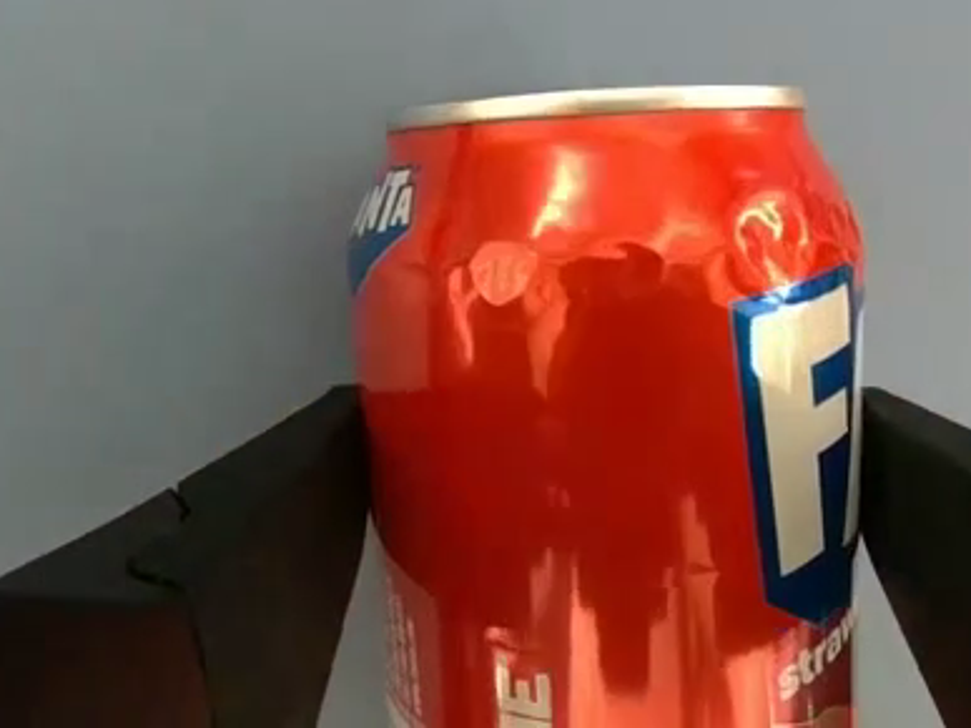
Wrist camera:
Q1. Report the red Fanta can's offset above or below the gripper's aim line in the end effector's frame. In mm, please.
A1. Up: 14 mm.

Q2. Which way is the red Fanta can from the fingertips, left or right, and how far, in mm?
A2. Left: 3 mm.

